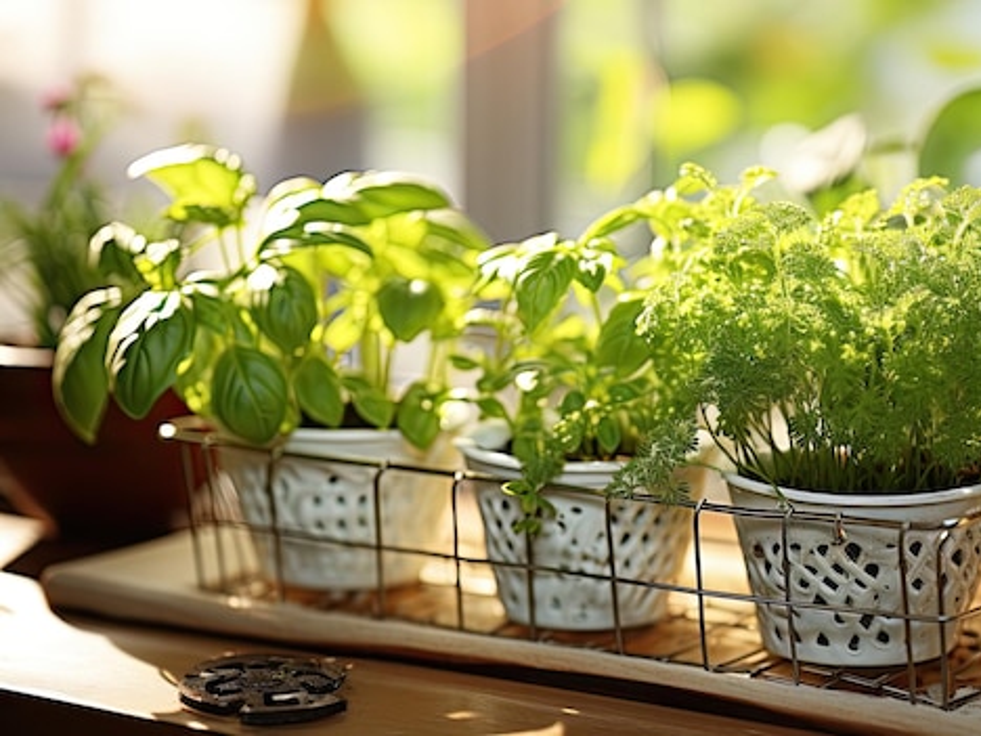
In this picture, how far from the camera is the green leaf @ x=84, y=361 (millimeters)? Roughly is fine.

Depth: 1180mm.

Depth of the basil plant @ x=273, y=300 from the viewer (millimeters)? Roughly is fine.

The depth is 1176mm.

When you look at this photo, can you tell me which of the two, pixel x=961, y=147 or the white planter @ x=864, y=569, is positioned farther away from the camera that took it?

That's pixel x=961, y=147.

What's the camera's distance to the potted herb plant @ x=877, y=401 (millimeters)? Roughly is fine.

Somewhere near 1076mm.

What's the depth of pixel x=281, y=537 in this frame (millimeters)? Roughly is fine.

1241mm or so.

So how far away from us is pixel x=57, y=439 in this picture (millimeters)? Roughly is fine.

That's 1410mm.

